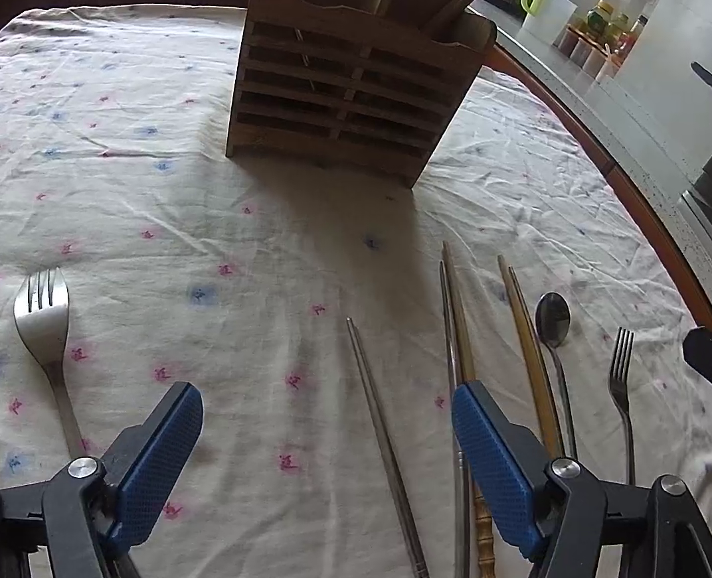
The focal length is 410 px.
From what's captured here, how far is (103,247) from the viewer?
181mm

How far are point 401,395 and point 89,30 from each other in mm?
466

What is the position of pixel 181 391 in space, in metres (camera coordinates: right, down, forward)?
(-0.045, 0.027, 0.098)

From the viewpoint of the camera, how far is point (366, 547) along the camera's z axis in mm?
144

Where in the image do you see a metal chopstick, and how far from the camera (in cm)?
(390, 468), 16.9 cm

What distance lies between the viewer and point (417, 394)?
19.7cm

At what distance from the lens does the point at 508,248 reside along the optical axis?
298 millimetres

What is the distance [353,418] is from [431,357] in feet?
0.191

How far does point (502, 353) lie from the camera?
23.3 cm

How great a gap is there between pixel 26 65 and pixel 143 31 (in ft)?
0.449

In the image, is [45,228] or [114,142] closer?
[45,228]

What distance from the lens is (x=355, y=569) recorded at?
13.8cm

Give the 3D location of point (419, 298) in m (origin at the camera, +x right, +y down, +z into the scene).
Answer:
(0.037, 0.005, 0.235)

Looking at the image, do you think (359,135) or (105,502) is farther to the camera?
(359,135)

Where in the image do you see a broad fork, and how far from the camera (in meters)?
(45, 338), 0.134 meters

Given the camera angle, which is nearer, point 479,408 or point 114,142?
point 479,408

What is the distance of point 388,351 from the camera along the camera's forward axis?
20.6 cm

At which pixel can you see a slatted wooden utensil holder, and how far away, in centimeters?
(351, 89), 23.0 centimeters

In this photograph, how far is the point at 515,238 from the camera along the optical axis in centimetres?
31.1

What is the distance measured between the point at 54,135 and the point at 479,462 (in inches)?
12.01

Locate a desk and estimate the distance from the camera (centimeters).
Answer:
(158, 189), 21.5 centimeters
